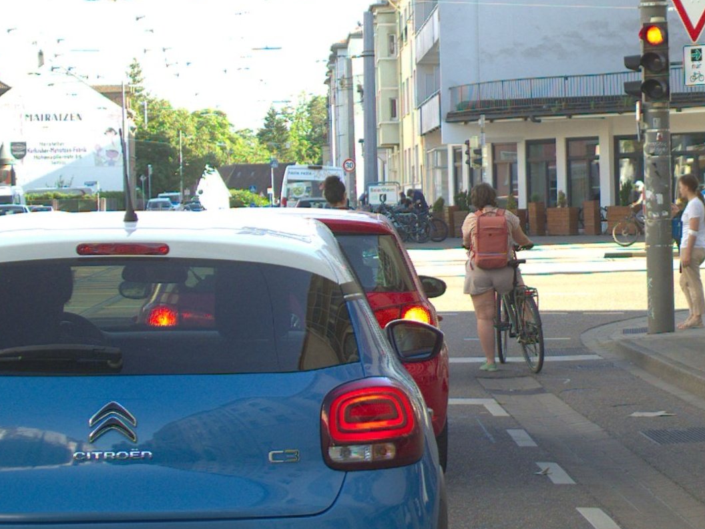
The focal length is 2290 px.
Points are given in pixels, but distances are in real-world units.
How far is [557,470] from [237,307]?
745 centimetres

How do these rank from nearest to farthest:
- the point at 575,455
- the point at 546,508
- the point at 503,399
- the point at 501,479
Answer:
the point at 546,508, the point at 501,479, the point at 575,455, the point at 503,399

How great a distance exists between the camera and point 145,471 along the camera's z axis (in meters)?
5.60

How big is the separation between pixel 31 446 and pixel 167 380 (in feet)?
1.20

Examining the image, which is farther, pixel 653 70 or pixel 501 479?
pixel 653 70

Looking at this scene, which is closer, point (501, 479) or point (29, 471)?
point (29, 471)

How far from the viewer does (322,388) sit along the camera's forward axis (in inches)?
226

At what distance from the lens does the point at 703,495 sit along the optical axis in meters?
11.9

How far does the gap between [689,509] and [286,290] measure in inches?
231

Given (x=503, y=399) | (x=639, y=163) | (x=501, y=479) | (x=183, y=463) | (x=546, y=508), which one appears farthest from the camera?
(x=639, y=163)

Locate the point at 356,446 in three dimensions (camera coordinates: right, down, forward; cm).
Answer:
(1, 45, 572)

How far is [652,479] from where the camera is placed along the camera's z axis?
12637 mm

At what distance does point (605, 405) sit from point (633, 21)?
57.9 m

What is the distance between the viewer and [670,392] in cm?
1790

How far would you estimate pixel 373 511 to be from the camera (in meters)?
5.67

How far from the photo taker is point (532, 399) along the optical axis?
18.0m

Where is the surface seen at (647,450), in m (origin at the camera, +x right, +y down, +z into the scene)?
(1.81, 1.13, 14.01)

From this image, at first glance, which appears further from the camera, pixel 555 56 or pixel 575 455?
pixel 555 56

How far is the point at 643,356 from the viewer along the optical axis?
2133cm

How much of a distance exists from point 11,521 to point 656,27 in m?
69.5

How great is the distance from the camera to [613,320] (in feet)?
87.4

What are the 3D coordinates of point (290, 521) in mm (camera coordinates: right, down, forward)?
(-150, 622, 5598)

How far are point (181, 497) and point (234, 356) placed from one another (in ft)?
1.20
